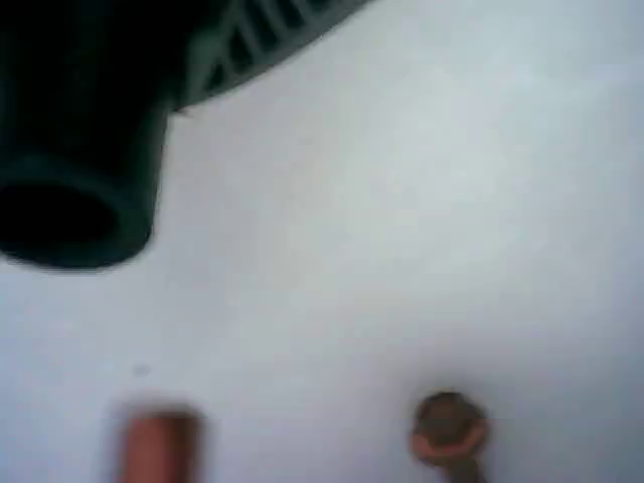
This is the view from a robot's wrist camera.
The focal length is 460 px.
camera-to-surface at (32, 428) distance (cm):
20
